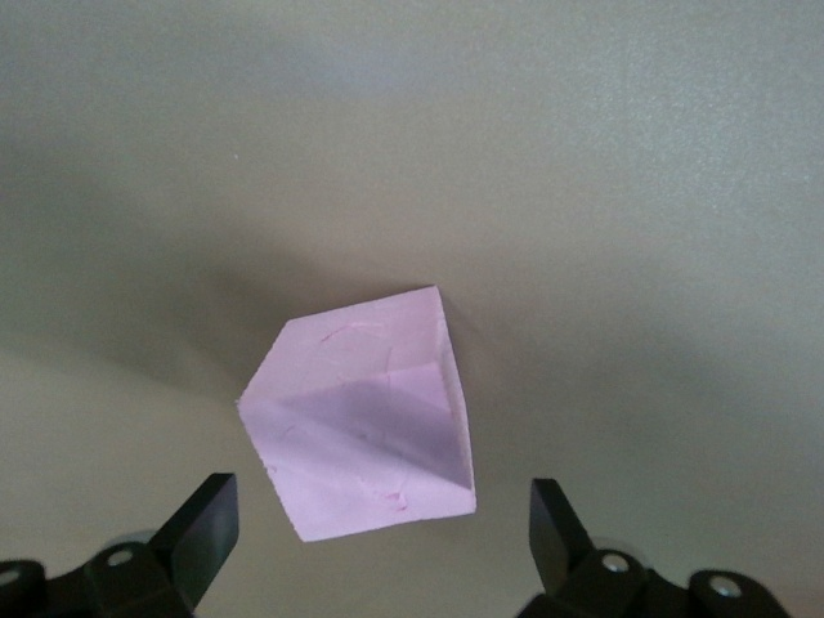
**Question:** Tell me how the hand must move, in its own frame, to be at the purple block.
a. left: 0.7 cm, up: 3.7 cm and back: 1.9 cm b. left: 0.7 cm, down: 3.7 cm and back: 1.9 cm
**Answer:** a

